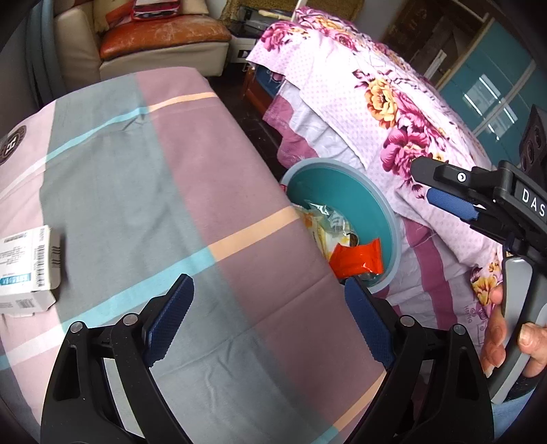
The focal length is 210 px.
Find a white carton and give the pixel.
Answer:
(27,269)

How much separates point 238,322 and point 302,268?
0.07 m

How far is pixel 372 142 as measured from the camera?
391 millimetres

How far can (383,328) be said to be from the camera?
6.9cm

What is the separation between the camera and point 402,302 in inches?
16.04

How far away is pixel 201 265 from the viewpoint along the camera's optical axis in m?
0.16

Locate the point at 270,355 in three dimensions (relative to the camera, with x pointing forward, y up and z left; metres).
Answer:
(0.141, -0.105, -0.002)

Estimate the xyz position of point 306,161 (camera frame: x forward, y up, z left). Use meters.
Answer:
(0.327, 0.099, -0.063)

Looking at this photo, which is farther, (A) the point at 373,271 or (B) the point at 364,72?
(B) the point at 364,72

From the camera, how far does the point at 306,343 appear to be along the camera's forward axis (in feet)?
0.50

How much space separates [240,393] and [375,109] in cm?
50.5

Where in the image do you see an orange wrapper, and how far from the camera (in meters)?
(359, 260), 0.311 meters

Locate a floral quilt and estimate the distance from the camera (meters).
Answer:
(392, 102), 0.329 meters

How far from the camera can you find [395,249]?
1.012 ft

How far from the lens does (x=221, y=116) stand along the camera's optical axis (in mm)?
237

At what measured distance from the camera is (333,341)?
0.526 ft

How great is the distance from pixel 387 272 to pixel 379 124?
297 millimetres

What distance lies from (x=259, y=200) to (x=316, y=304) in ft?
0.36

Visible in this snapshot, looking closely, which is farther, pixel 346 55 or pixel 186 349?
pixel 346 55

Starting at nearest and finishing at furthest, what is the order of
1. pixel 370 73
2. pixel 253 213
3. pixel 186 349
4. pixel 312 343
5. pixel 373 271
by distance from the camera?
pixel 186 349
pixel 312 343
pixel 253 213
pixel 373 271
pixel 370 73
